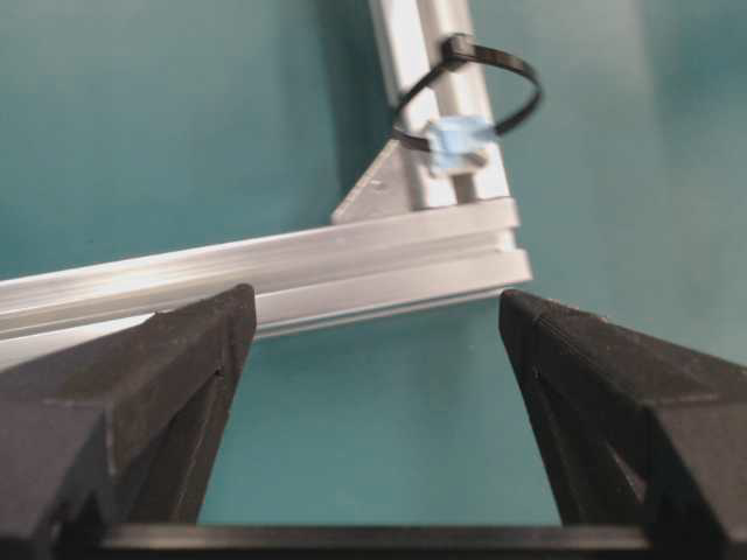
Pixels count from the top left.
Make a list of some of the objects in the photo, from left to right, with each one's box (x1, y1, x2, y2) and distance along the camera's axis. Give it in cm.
black zip tie: [393, 34, 543, 152], 17.7 cm
light blue plastic piece: [425, 116, 497, 174], 24.7 cm

